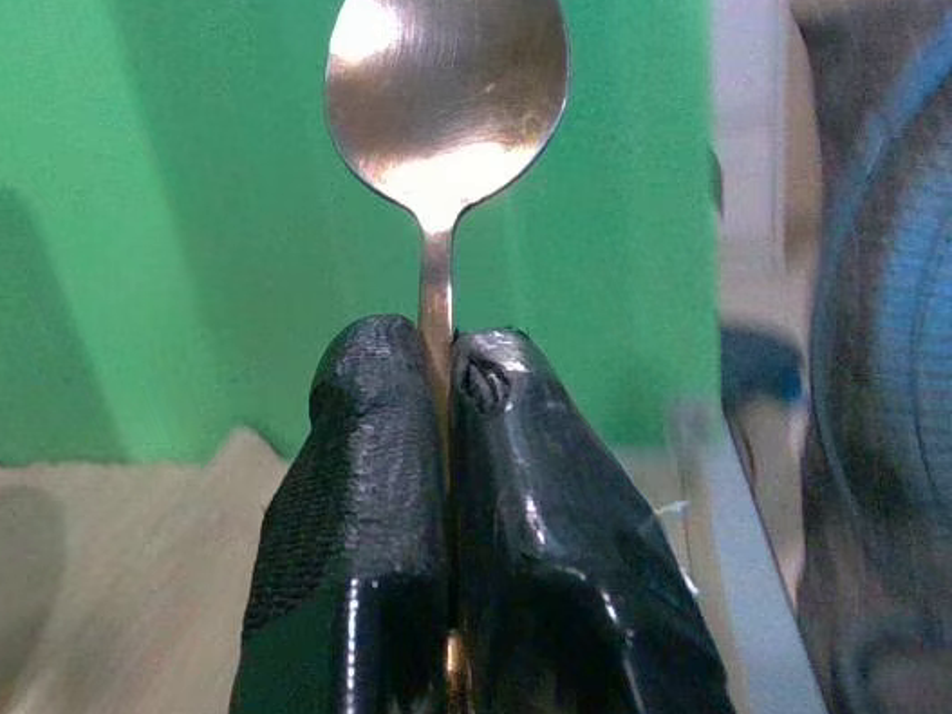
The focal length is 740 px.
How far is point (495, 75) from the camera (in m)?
0.114
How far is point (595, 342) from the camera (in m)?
0.326
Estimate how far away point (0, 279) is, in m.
0.396
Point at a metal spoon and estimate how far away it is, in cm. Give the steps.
Location: (445, 46)
Endpoints: (327, 107), (515, 180)
Apparent size = √((515 - 327)² + (180 - 107)²) = 202 px
Actual size ≈ 3.3 cm
Depth = focal length · actual size / apparent size = 740 · 3.3 / 202 = 12.1 cm
